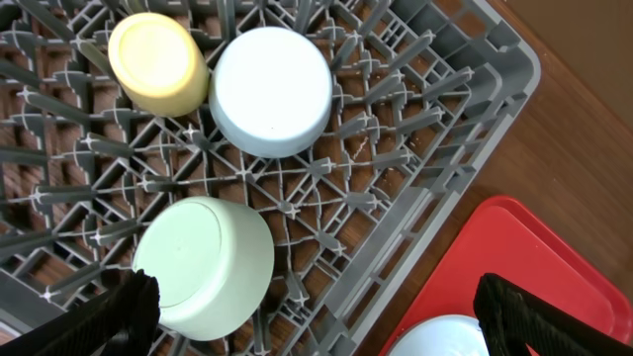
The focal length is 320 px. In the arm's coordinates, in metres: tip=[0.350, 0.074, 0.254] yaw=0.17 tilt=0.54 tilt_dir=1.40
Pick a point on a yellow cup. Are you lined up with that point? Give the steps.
Yellow cup: at (156, 60)
Where the gripper would land: (271, 228)
Error right in the image ~ -0.085 m
Error up in the image ~ 0.120 m
Image right, in the arm's axes = (cos(yaw), sin(yaw)) = (cos(0.17), sin(0.17)) = (0.986, 0.169)
Image up, in the arm's axes = (-sin(yaw), cos(yaw)) = (-0.169, 0.986)
Move = error right * image right + error up * image up = -0.085 * (0.986, 0.169) + 0.120 * (-0.169, 0.986) = (-0.104, 0.104) m
New position = tip + move = (0.350, 0.074) + (-0.104, 0.104) = (0.246, 0.178) m
Distance to move = sqrt((-0.104)**2 + 0.104**2) = 0.147 m
Lined up (within 0.02 m)? 0.147 >= 0.02, so no
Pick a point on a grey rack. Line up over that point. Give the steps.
Grey rack: at (436, 69)
Where the gripper would land: (271, 228)
Error right in the image ~ 0.199 m
Error up in the image ~ 0.184 m
Image right, in the arm's axes = (cos(yaw), sin(yaw)) = (cos(0.17), sin(0.17)) = (0.986, 0.169)
Image up, in the arm's axes = (-sin(yaw), cos(yaw)) = (-0.169, 0.986)
Move = error right * image right + error up * image up = 0.199 * (0.986, 0.169) + 0.184 * (-0.169, 0.986) = (0.165, 0.215) m
New position = tip + move = (0.350, 0.074) + (0.165, 0.215) = (0.515, 0.289) m
Distance to move = sqrt(0.165**2 + 0.215**2) = 0.271 m
Lined up to begin with (within 0.02 m)? 0.271 >= 0.02, so no
